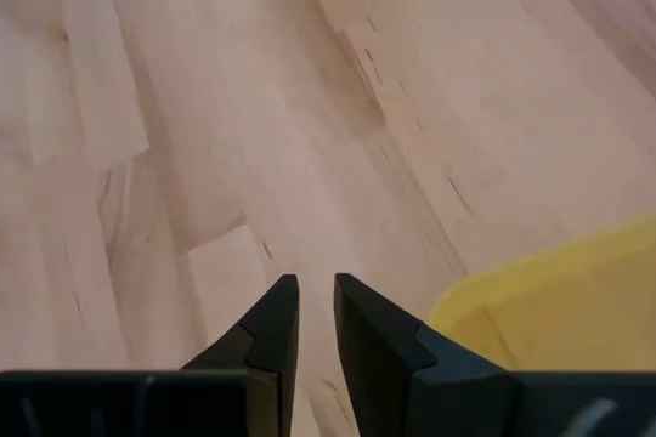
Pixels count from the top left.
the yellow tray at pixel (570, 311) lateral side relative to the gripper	right
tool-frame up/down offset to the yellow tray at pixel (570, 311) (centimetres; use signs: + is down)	3.9
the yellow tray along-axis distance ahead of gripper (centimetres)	4.7
